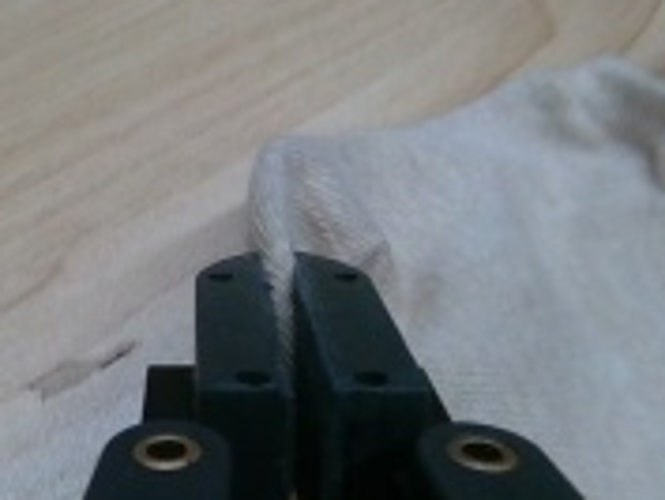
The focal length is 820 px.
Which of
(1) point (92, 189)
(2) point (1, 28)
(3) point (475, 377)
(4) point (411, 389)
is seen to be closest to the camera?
(4) point (411, 389)

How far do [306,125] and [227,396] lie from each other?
0.10m

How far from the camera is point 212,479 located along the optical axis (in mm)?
67

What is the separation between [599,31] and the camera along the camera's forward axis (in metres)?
0.20

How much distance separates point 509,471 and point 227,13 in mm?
140

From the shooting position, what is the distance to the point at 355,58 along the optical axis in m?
0.18

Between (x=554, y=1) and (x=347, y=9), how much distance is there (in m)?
0.05

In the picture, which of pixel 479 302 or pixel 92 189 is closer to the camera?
pixel 479 302

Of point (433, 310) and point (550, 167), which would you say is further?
point (550, 167)

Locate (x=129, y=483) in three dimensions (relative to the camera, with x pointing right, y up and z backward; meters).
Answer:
(-0.017, -0.019, -0.065)

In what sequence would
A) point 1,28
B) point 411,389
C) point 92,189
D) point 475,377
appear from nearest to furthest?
1. point 411,389
2. point 475,377
3. point 92,189
4. point 1,28

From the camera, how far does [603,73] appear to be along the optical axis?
0.17 m

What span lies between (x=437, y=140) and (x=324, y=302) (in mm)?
71

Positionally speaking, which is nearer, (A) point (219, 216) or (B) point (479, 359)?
(B) point (479, 359)

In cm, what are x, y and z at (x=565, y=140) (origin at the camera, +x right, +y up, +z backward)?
(4.3, 2.0, -16.4)

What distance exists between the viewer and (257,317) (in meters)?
0.09

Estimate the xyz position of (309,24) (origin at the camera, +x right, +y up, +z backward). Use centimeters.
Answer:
(-0.6, 5.1, -18.7)

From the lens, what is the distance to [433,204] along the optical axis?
0.470 feet

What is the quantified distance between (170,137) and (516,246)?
0.225ft

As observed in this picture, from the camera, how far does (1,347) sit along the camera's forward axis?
0.13 m

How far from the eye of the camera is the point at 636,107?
166 millimetres

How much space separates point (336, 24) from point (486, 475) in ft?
0.45

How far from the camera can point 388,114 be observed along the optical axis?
0.566 ft
